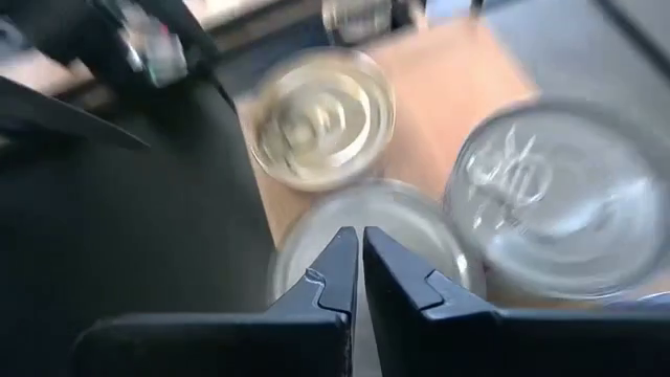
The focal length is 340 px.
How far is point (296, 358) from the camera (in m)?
0.034
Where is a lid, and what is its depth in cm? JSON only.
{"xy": [555, 195], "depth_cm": 14.3}
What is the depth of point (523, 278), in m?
0.132
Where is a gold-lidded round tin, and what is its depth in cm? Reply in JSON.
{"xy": [325, 114], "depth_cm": 20.6}
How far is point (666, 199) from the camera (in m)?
0.132
